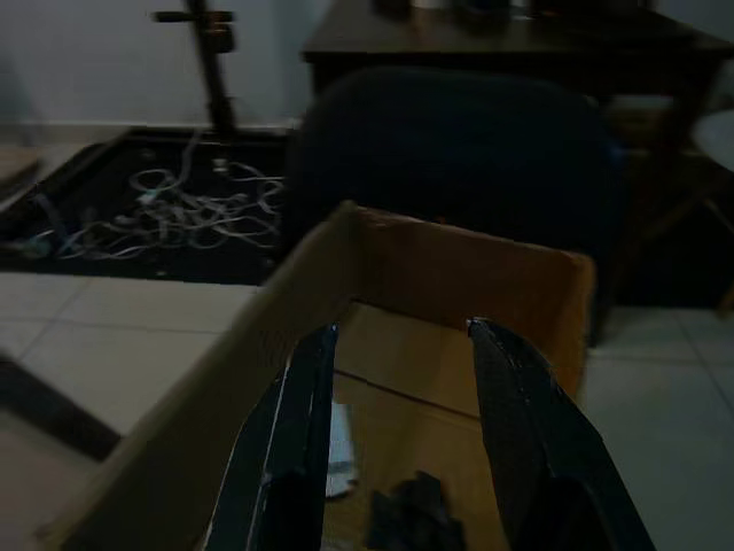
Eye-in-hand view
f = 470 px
What's the range from the camera to the surface at (609, 481)?
Answer:
6.4 centimetres
please estimate depth for the surface at (432, 432)
Answer:
53.5 centimetres
what depth is the surface at (639, 22) at
Answer:
83.8 centimetres
